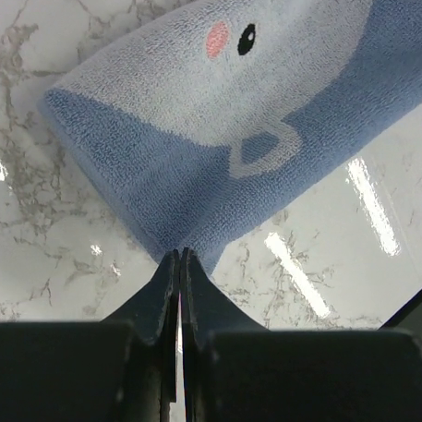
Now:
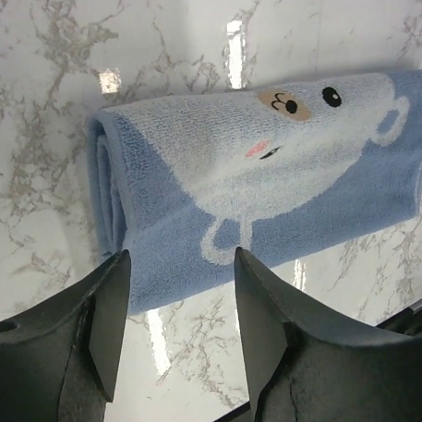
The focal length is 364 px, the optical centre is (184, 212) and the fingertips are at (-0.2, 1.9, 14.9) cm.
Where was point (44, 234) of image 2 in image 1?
[74, 240]
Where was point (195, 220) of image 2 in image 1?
[206, 160]
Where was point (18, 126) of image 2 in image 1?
out of view
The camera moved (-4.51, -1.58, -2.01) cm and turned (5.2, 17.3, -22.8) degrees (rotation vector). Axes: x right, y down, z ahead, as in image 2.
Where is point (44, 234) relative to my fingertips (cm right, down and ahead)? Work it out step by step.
Match in image 1: (74, 240)
Lens distortion: small
Corrected for the turn = (74, 240) rotated by (-5.2, -17.3, 22.8) degrees = (-71, 203)
Parallax in x = -71 - 44 = -115 px
Pixels from centre = -71 - 184 = -255 px
Depth = (focal length * move right - pixels from centre * move ahead) / parallax = (364 * (-4.51) - (-255) * (-2.01)) / (-115) = (-1641.64 - 512.55) / (-115) = -2154.19 / (-115) = 18.7 cm
Right of the camera = (x - centre x) * depth / focal length = (44 - 184) * 18.7 / 364 = -7.2 cm
Down from the camera = (y - centre y) * depth / focal length = (234 - 212) * 18.7 / 364 = 1.1 cm
Offset = (right, down, depth) - fingertips = (-7.2, 1.1, 18.7) - (-0.2, 1.9, 14.9) = (-7.0, -0.8, 3.8) cm
Between the fingers? no
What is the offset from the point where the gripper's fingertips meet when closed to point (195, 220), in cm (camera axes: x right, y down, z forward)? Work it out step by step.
Match in image 1: (206, 160)
Lens distortion: small
Corrected for the turn = (206, 160) rotated by (-5.2, -17.3, 22.8) degrees = (110, 183)
Parallax in x = 110 - 195 = -85 px
Pixels from centre = 110 - 184 = -74 px
Depth = (focal length * move right - pixels from centre * move ahead) / parallax = (364 * (-4.51) - (-74) * (-2.01)) / (-85) = (-1641.64 - 148.74) / (-85) = -1790.38 / (-85) = 21.1 cm
Right of the camera = (x - centre x) * depth / focal length = (195 - 184) * 21.1 / 364 = 0.6 cm
Down from the camera = (y - centre y) * depth / focal length = (220 - 212) * 21.1 / 364 = 0.5 cm
Offset = (right, down, depth) - fingertips = (0.6, 0.5, 21.1) - (-0.2, 1.9, 14.9) = (0.8, -1.4, 6.2) cm
Between the fingers? no
